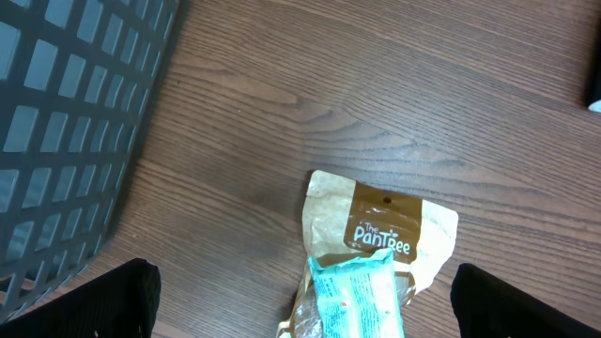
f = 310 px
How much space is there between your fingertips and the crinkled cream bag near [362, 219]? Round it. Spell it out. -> twenty centimetres
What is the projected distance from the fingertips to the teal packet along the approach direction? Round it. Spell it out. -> twelve centimetres
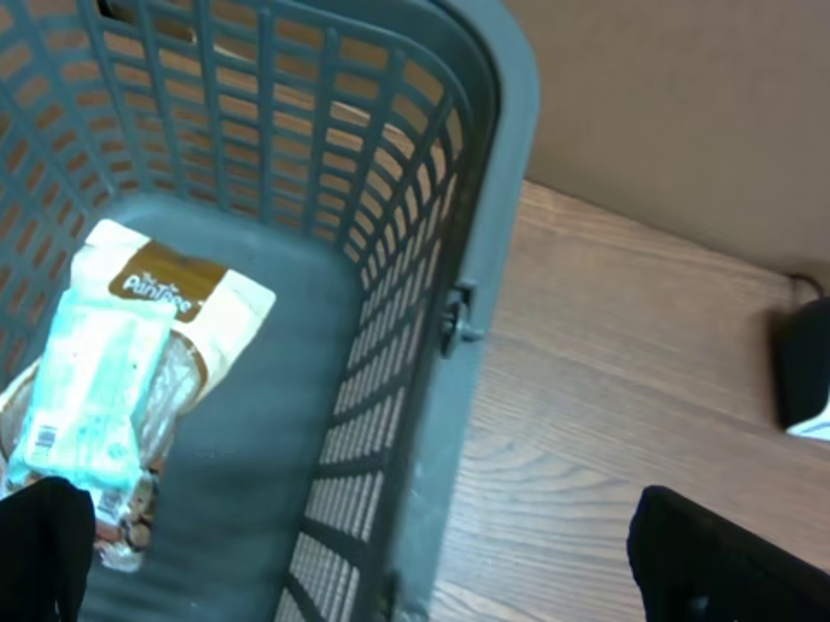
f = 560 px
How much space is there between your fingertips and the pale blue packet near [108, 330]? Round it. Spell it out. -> thirty-three centimetres
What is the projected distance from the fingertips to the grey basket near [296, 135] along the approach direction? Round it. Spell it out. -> thirty centimetres
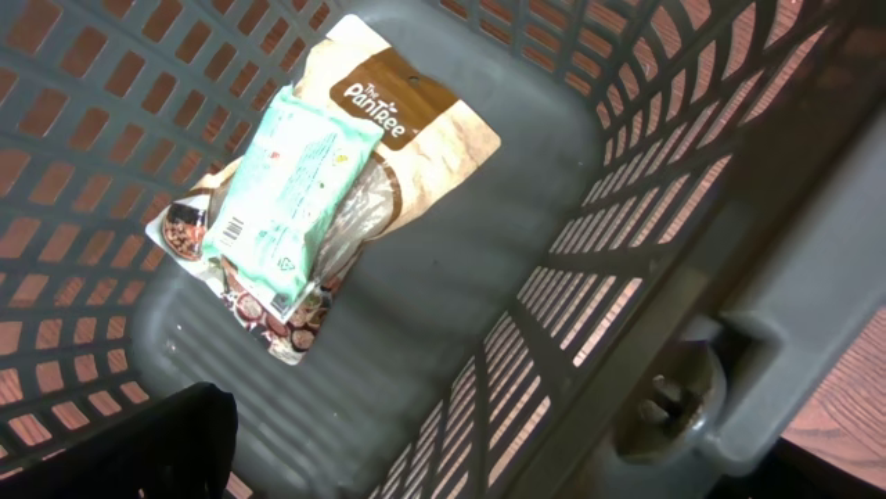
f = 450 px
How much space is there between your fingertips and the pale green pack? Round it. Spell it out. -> twenty-four centimetres
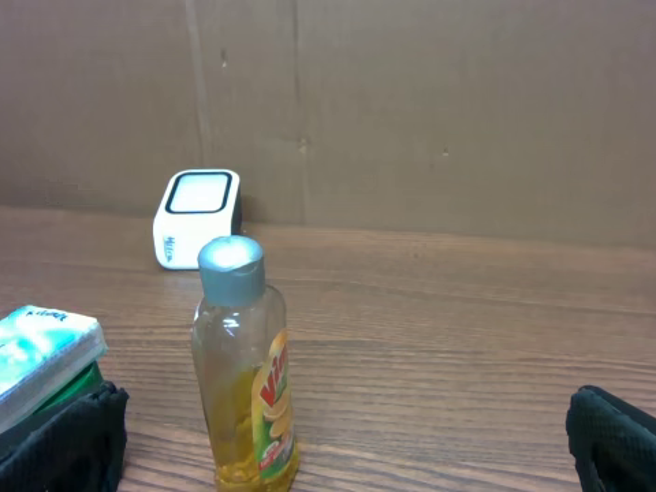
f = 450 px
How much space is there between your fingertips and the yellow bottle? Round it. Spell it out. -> thirteen centimetres
